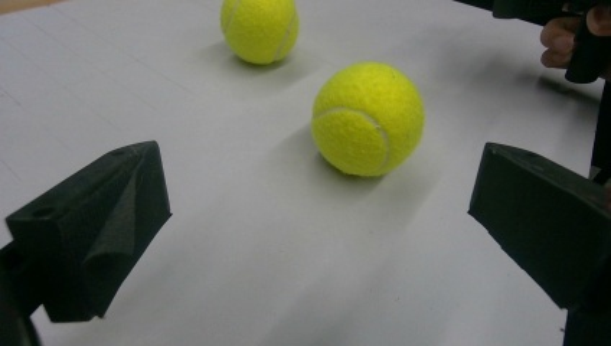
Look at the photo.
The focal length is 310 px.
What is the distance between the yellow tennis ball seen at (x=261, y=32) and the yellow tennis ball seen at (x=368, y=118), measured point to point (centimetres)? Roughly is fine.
around 13 cm
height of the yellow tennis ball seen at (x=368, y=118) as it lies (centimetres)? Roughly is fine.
around 6 cm
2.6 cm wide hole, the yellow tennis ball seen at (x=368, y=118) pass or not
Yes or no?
no
